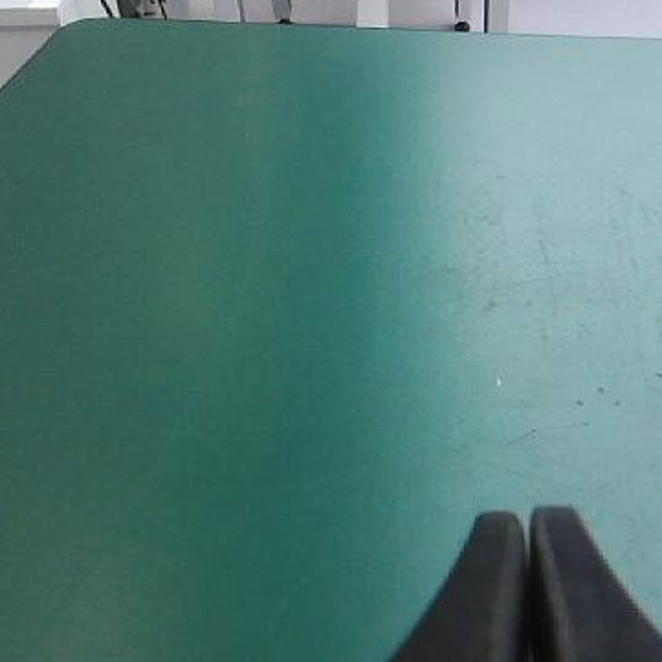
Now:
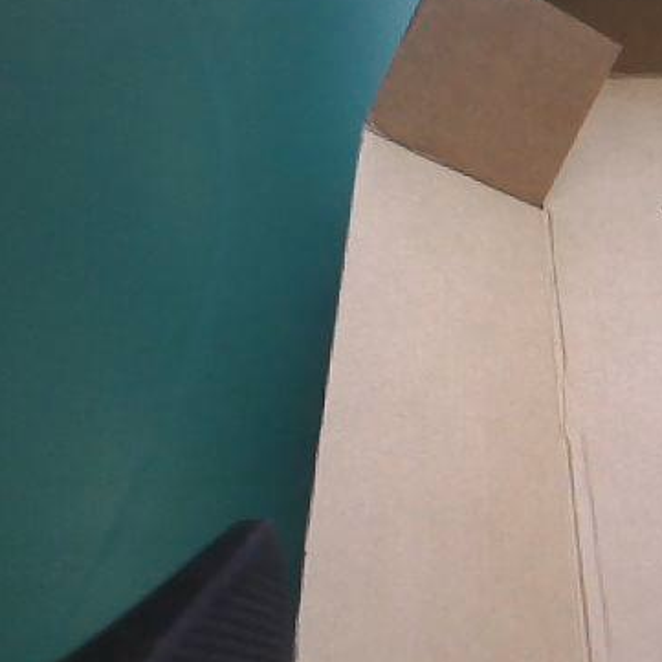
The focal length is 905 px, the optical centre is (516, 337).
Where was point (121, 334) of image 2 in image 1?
[149, 356]
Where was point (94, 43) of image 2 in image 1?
[147, 123]
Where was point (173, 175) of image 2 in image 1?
[210, 229]
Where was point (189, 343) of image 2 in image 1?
[213, 366]
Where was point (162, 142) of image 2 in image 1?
[202, 202]
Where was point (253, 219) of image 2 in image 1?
[282, 268]
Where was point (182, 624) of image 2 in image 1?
on the gripper
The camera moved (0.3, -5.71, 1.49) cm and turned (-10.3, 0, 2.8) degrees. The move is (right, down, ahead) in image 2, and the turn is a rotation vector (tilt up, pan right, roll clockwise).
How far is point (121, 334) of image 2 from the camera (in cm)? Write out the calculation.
Same point in image 1: (149, 356)
Lens distortion: small
Corrected for the turn = (149, 356) rotated by (10.3, 0, -2.8) degrees = (142, 210)
Disparity in y = 210 - 334 = -124 px
Pixels from centre = 210 - 337 = -127 px
Depth = (focal length * move down - pixels from centre * move ahead) / disparity = (905 * (-5.71) - (-127) * 1.49) / (-124) = (-5167.55 - (-189.23)) / (-124) = -4978.32 / (-124) = 40.1 cm
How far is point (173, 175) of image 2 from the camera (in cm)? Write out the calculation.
Same point in image 1: (210, 229)
Lens distortion: small
Corrected for the turn = (210, 229) rotated by (10.3, 0, -2.8) degrees = (189, 75)
Disparity in y = 75 - 175 = -100 px
Pixels from centre = 75 - 337 = -262 px
Depth = (focal length * move down - pixels from centre * move ahead) / disparity = (905 * (-5.71) - (-262) * 1.49) / (-100) = (-5167.55 - (-390.38)) / (-100) = -4777.17 / (-100) = 47.8 cm
